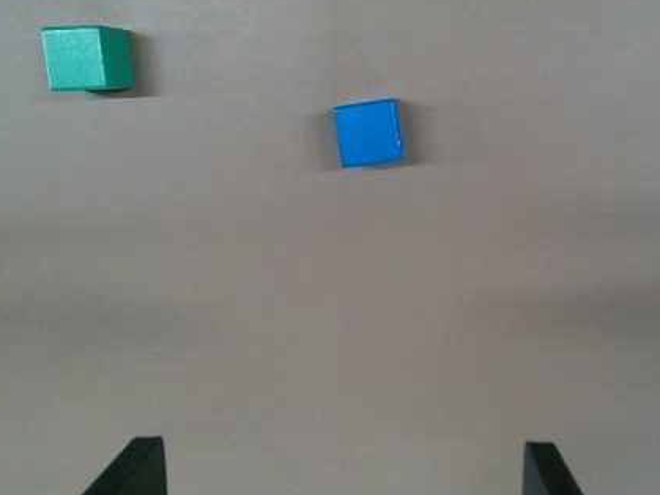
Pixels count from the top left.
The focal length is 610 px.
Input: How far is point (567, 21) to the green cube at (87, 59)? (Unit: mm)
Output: About 396 millimetres.
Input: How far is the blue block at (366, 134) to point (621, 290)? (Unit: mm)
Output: About 278 millimetres.
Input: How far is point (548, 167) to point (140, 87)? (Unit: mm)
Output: About 370 millimetres.
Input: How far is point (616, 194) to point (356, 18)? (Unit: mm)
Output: About 276 millimetres.
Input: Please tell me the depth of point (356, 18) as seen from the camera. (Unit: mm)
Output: About 515 millimetres.
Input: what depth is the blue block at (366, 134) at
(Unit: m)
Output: About 0.497 metres.
